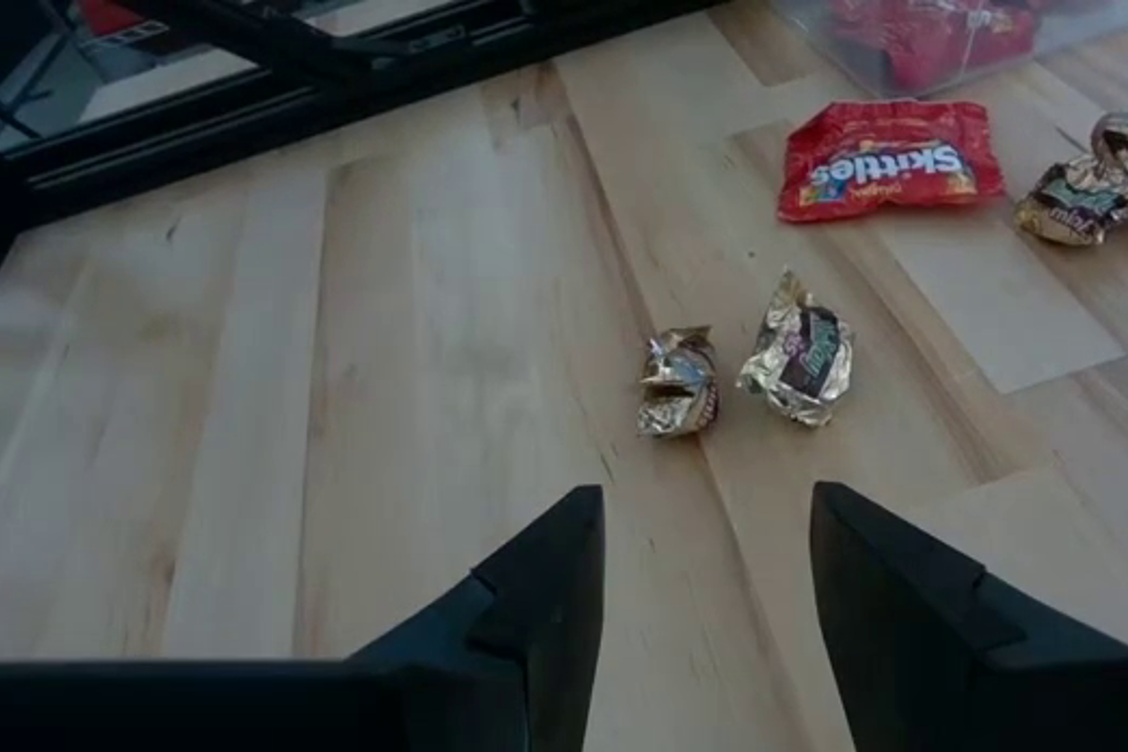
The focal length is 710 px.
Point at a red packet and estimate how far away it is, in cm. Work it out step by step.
Pixel: (891, 158)
Endpoints: (784, 167), (990, 144)
Size in pixels = √((990 − 784)² + (167 − 144)²) = 207 px
Physical size ≈ 8.1 cm
Depth = focal length × physical size / size in pixels = 710 × 8.1 / 207 = 27.8 cm
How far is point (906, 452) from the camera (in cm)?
21.1
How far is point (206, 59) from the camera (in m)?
0.504
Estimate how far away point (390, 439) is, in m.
0.256
